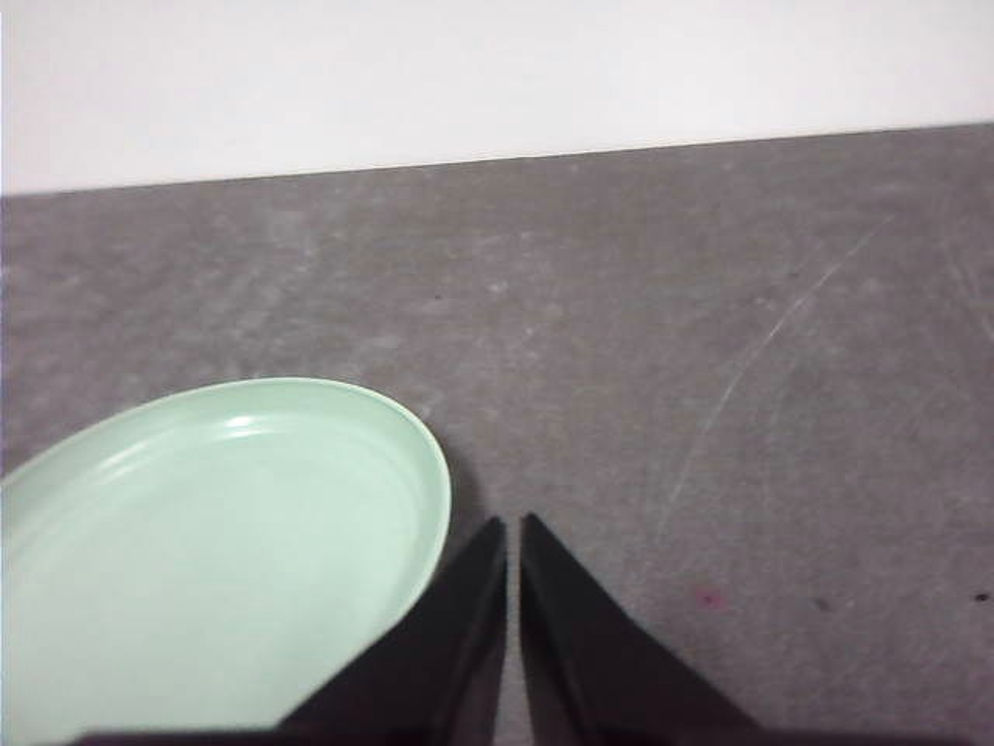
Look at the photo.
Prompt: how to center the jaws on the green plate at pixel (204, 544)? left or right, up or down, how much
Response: 12.7 cm left, 10.0 cm down

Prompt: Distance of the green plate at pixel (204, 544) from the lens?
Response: 29.1 cm

